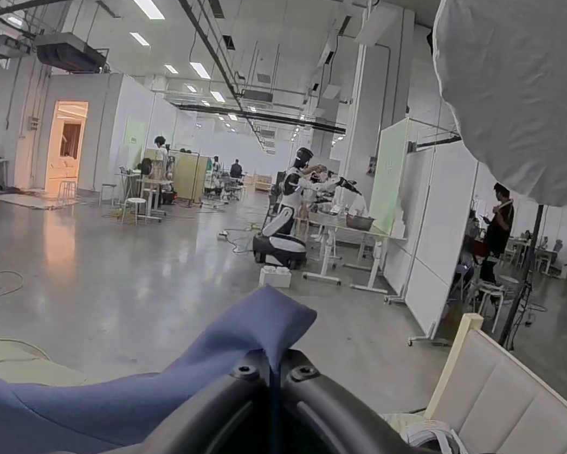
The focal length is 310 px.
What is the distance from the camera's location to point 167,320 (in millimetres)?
2197

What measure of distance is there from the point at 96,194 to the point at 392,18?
659.2 cm

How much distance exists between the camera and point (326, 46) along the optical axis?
19.607ft

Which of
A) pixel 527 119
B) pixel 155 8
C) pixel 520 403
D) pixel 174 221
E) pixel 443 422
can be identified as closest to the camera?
pixel 520 403

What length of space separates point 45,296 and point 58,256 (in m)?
1.066

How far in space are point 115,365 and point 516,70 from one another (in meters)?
2.159

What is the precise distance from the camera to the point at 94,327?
181.0 cm

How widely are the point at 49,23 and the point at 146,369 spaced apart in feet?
24.499

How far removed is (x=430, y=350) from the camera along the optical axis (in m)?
2.317

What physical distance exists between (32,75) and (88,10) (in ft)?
6.544

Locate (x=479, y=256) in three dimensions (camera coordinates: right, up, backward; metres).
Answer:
(2.246, -0.338, -3.069)

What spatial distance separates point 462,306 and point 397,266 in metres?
0.962

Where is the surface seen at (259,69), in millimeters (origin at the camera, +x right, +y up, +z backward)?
(-589, 3961, -7127)

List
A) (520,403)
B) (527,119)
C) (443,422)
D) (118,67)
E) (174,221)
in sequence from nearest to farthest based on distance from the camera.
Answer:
(520,403) < (527,119) < (443,422) < (174,221) < (118,67)

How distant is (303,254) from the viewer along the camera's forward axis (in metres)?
3.919

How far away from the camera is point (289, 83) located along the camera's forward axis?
23.496ft

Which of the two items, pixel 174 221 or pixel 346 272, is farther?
pixel 174 221

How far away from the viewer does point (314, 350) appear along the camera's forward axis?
215.0cm

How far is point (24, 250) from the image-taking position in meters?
2.699

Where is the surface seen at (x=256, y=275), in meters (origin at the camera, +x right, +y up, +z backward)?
(-0.320, -0.578, -3.659)

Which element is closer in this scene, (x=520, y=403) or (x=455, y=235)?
(x=520, y=403)

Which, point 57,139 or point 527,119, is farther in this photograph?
point 57,139

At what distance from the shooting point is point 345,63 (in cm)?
606.9
